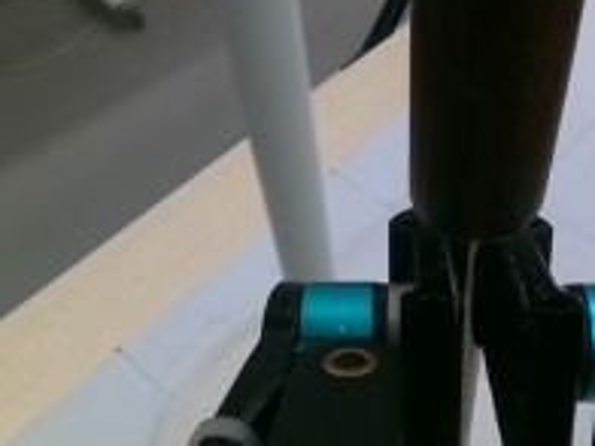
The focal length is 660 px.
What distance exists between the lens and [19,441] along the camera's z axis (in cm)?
40.5

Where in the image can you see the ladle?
(502, 31)

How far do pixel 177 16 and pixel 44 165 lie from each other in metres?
0.572

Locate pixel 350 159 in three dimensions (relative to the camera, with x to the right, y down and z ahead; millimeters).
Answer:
(43, -50, 518)

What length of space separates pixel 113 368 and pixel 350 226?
181 millimetres

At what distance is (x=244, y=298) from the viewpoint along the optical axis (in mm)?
448

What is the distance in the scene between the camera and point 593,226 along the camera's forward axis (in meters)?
0.452

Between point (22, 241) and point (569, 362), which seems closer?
point (569, 362)

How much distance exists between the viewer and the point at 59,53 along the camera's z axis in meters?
1.776

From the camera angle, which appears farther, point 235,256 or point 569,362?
point 235,256

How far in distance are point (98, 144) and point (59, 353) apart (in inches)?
45.49

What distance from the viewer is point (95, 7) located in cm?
189.2

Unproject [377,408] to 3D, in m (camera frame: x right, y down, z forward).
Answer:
(0.008, 0.017, 0.061)

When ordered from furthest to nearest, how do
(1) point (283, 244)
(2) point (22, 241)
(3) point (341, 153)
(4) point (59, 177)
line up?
(4) point (59, 177)
(2) point (22, 241)
(3) point (341, 153)
(1) point (283, 244)

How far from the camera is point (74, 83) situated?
1.690 meters

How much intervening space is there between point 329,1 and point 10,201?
94.0 cm

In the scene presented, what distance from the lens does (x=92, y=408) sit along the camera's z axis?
412 mm

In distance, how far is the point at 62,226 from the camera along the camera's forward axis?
141.1 centimetres
